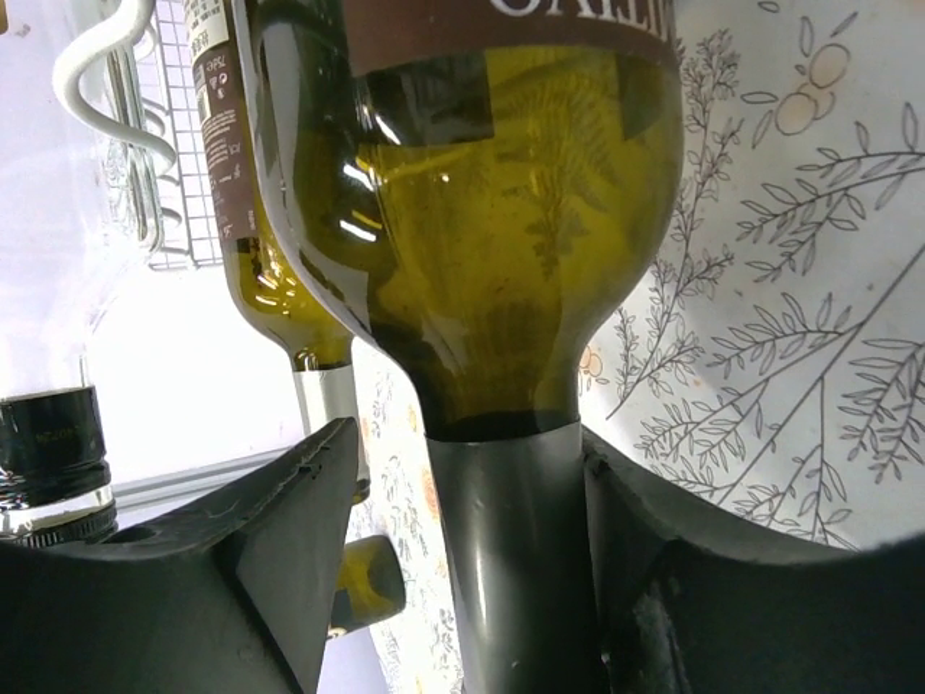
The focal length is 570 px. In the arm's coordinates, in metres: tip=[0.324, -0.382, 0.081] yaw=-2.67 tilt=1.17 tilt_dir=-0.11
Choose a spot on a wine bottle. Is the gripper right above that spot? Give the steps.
Wine bottle: pixel (370, 581)
Where the gripper would land: (653, 383)
Offset right in the image ≈ -0.263 m
Offset up in the image ≈ -0.279 m
Image right, in the arm's axes = (cos(yaw), sin(yaw)) = (cos(-2.67), sin(-2.67)) = (-0.891, -0.454)
Image up, in the arm's axes = (-sin(yaw), cos(yaw)) = (0.454, -0.891)
Move = offset right * image right + offset up * image up = -0.263 * (-0.891, -0.454) + (-0.279) * (0.454, -0.891) = (0.108, 0.368) m
Goal = tip + move = (0.324, -0.382) + (0.108, 0.368) = (0.432, -0.014) m
Length of the move = sqrt(0.108^2 + 0.368^2) = 0.384 m
Lined up (within 0.02 m)? 0.384 >= 0.02, so no
